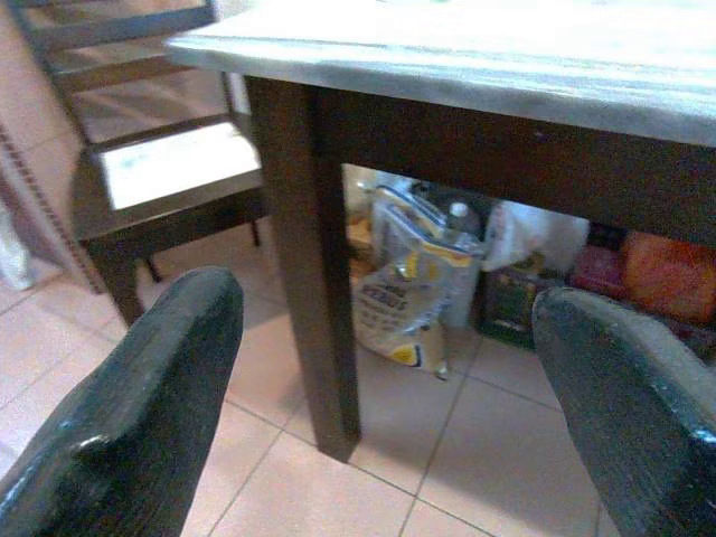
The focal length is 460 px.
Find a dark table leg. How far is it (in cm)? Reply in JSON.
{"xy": [302, 184], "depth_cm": 44.2}
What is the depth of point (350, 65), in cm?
30.2
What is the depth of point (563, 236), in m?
0.951
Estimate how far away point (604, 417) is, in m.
0.077
